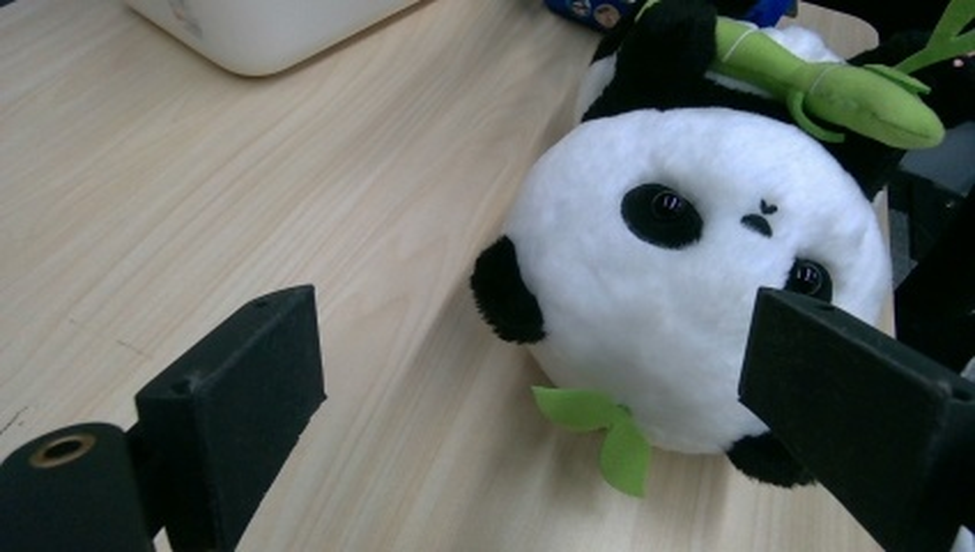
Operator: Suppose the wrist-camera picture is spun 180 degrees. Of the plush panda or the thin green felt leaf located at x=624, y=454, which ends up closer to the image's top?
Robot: the thin green felt leaf
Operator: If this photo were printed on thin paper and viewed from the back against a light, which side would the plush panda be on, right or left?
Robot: left
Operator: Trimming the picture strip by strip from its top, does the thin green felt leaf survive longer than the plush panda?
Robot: yes
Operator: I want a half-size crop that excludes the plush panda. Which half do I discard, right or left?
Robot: right
